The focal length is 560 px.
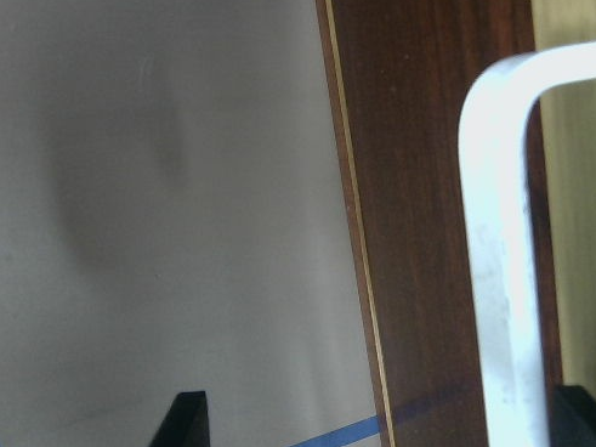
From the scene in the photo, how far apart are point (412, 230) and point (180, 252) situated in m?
0.099

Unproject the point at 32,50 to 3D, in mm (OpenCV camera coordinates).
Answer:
(-100, -65, 215)

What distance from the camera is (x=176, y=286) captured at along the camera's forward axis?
0.809 feet

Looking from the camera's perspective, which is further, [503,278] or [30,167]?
[30,167]

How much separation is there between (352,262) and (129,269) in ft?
0.337

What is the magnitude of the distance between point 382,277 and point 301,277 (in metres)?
0.040

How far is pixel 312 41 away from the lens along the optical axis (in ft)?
0.829

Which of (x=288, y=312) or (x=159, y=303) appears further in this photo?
(x=288, y=312)

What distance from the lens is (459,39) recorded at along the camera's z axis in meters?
0.163

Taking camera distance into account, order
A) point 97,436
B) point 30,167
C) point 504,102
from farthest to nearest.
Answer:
point 97,436 > point 30,167 > point 504,102

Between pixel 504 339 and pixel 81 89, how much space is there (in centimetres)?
18.2

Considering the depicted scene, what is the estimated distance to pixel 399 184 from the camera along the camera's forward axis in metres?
0.218

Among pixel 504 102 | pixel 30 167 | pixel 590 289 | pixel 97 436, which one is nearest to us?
pixel 504 102

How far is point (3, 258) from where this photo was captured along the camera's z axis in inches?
8.73

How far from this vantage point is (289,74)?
0.251 meters

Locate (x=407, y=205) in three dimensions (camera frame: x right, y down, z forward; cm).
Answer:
(4.2, -0.7, 21.7)

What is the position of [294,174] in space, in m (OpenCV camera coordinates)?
(-0.002, -0.023, 0.258)

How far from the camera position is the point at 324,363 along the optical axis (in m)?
0.277

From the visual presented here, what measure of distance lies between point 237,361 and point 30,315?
8.8 centimetres

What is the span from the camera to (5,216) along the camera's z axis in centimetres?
22.0

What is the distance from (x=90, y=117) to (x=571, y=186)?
17.8cm

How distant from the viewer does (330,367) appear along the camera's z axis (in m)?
0.278
